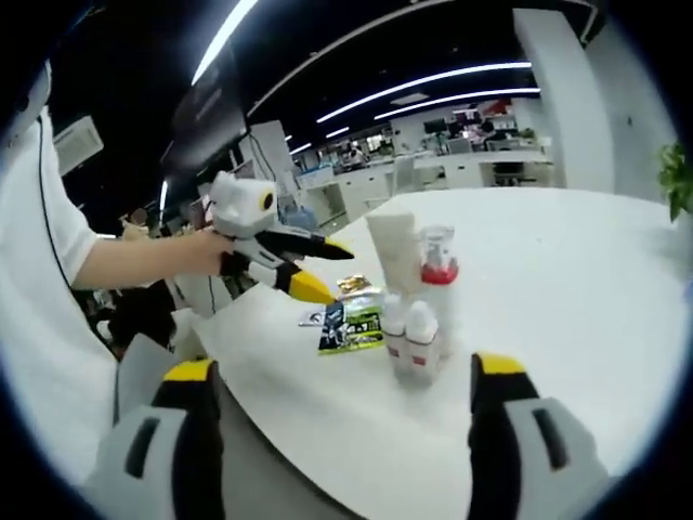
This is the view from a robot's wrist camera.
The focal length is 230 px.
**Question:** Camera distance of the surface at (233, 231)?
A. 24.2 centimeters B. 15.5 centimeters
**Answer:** A

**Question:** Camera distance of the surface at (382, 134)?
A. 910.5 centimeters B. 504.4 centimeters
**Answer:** B

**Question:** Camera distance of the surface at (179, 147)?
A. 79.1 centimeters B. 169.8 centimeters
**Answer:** A

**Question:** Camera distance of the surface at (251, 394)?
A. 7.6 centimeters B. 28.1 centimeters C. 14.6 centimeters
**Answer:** B

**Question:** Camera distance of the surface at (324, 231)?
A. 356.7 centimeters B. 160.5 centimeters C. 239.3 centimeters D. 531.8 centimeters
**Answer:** A

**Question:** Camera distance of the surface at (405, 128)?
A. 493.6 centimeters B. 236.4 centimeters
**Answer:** A

